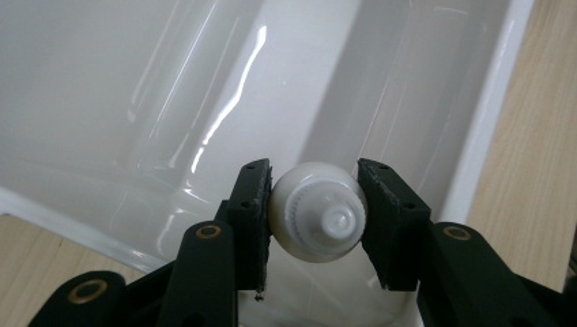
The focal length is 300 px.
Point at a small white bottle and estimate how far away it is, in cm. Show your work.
Position in the image: (317, 202)
Opposite edges: (317, 162), (317, 262)
Span in the image = 262 - 162 = 100 px
Physical span ≈ 3.0 cm
Distance from the camera = focal length × physical span / span in the image = 300 × 3.0 / 100 = 9.0 cm
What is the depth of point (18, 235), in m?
0.212
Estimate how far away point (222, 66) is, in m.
0.229
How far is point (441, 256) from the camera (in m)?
0.062
